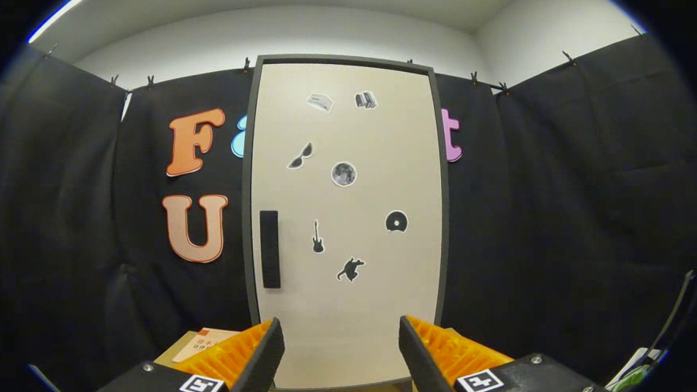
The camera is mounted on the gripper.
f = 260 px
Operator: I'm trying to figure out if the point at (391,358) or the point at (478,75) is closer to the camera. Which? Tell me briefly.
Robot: Closer: the point at (391,358)
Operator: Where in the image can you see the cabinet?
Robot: (344,224)
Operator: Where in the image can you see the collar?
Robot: I don't see the collar anywhere in the frame.
